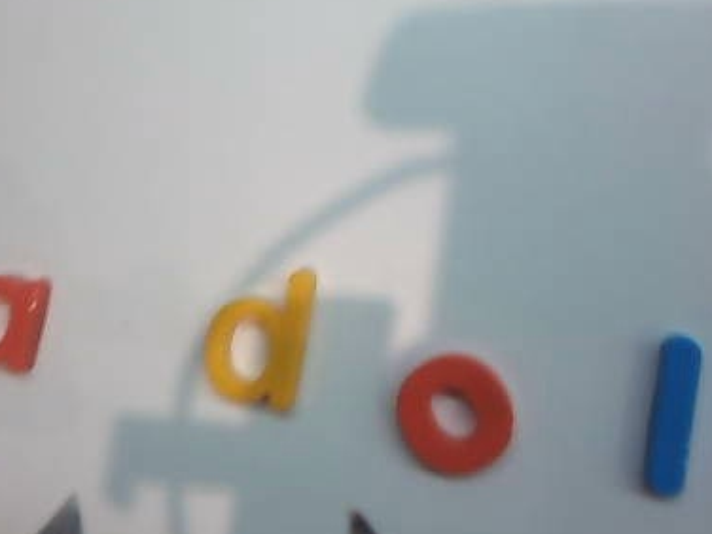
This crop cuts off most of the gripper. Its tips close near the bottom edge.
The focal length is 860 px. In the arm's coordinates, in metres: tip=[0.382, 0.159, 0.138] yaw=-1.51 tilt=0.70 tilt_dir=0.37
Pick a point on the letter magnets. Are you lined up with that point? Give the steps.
Letter magnets: pixel (262, 339)
Spot straight below the gripper: (368, 410)
Offset right in the image: about -0.025 m
Offset up in the image: about 0.015 m
Image right, in the arm's axes = (cos(yaw), sin(yaw)) = (cos(-1.51), sin(-1.51)) = (0.061, -0.998)
Image up, in the arm's axes = (-sin(yaw), cos(yaw)) = (0.998, 0.061)
Move = offset right * image right + offset up * image up = -0.025 * (0.061, -0.998) + 0.015 * (0.998, 0.061) = (0.013, 0.026) m
Target = tip + move = (0.382, 0.159) + (0.013, 0.026) = (0.395, 0.185) m
Length of the move = sqrt(0.013^2 + 0.026^2) = 0.029 m
Lined up (within 0.02 m)? 0.029 >= 0.02, so no
